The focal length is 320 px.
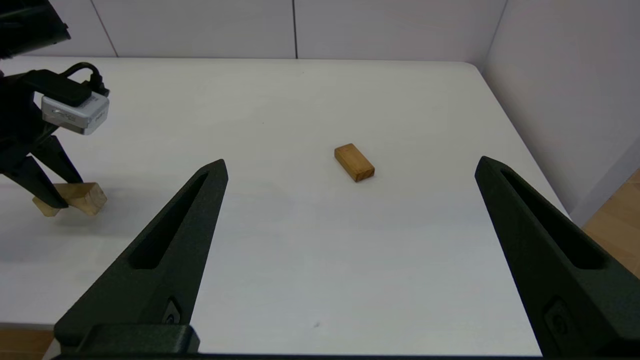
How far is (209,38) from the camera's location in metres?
0.64

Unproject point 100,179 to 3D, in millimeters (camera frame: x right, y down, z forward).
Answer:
(-298, -3, 433)

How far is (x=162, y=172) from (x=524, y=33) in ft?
1.95

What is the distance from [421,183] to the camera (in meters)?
0.42

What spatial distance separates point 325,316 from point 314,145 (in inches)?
10.16

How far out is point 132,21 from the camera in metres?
0.63

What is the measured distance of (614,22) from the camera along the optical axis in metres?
0.35

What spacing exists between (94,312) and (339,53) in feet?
2.18

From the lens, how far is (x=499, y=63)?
590 mm

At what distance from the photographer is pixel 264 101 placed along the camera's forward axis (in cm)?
57.8

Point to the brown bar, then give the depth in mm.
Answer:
(354, 162), 429 mm

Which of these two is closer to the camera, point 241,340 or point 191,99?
point 241,340

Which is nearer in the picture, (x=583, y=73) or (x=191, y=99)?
(x=583, y=73)

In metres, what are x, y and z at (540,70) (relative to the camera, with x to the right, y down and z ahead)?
(0.324, -0.165, 0.472)

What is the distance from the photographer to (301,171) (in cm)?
44.2

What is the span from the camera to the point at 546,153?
0.45 meters

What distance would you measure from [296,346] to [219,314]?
3.12 inches

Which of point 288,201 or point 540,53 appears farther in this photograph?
point 540,53
